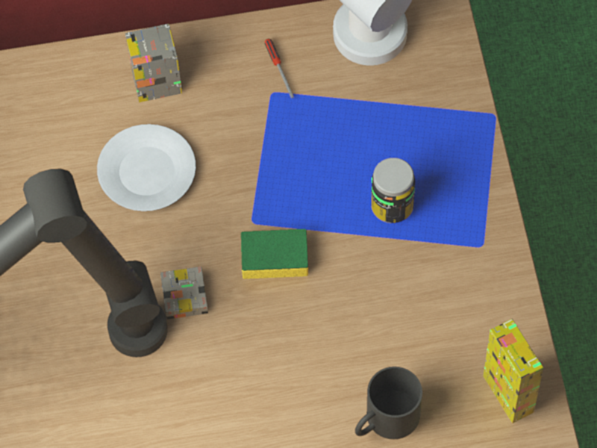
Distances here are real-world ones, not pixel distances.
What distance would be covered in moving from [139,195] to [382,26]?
49.4cm

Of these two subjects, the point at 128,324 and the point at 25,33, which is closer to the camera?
the point at 128,324

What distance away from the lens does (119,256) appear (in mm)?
3167

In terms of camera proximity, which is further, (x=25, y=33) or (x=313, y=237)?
(x=25, y=33)

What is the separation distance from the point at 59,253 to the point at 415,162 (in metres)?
0.611

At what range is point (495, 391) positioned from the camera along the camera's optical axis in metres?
3.347

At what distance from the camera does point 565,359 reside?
427.2 centimetres

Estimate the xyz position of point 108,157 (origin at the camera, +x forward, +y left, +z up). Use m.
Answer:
(3.553, 0.318, 0.111)

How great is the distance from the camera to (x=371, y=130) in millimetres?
3582

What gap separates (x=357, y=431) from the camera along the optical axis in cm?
327.3

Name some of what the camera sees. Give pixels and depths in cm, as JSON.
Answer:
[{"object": "box", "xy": [183, 293], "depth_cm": 342.0}, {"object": "mug", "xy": [392, 404], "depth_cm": 335.1}]

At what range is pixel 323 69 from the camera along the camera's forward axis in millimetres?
3638

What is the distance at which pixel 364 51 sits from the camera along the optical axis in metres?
3.612

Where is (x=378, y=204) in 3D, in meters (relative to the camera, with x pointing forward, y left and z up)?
(3.456, -0.131, 0.031)

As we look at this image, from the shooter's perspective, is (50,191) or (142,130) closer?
(50,191)

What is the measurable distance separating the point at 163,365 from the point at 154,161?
0.370 metres

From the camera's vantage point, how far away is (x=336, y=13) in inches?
143.72

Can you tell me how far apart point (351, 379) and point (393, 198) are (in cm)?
30.0
